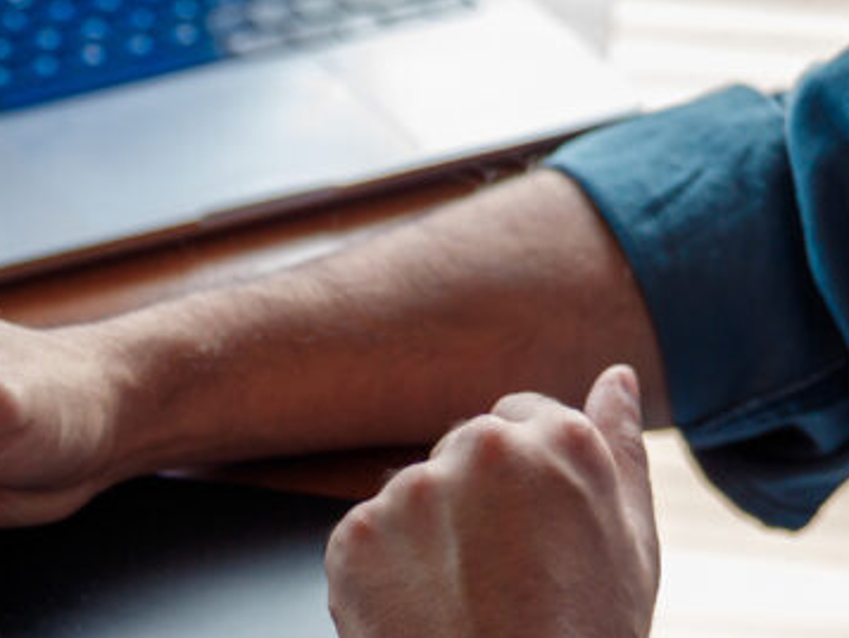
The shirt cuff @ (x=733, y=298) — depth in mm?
1001 millimeters
